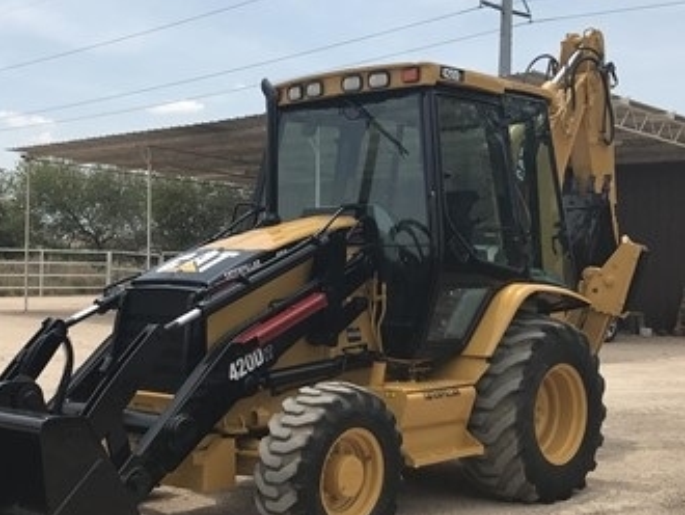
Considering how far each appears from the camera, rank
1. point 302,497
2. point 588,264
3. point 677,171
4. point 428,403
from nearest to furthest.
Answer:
point 302,497 → point 428,403 → point 588,264 → point 677,171

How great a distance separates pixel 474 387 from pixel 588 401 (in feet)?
3.42

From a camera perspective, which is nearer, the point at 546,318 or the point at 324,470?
the point at 324,470

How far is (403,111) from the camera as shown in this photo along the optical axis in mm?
6391

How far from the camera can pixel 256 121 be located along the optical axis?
2015 cm

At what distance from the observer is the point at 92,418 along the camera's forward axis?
479cm

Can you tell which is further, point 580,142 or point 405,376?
point 580,142

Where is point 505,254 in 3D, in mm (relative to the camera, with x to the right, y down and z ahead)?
(1028, -18, 6798)

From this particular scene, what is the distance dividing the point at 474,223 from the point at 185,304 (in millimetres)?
1959

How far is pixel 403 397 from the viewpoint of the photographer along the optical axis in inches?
226

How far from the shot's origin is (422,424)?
5.86 metres

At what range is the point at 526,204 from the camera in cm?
716

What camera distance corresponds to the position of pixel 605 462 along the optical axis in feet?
26.0

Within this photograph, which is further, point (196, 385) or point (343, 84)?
point (343, 84)

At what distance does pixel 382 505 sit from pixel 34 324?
642 inches

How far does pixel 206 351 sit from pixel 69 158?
20961 mm

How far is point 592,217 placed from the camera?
8341 mm

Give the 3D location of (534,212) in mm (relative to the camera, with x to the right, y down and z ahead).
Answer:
(1297, -300, 7298)

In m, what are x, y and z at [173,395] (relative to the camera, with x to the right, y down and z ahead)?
(-0.88, 0.72, 5.51)

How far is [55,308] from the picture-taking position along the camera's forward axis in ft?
89.7

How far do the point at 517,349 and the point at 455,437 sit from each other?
2.24 feet

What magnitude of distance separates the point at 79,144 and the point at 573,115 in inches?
672

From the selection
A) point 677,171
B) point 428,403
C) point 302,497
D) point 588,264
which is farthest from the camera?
point 677,171
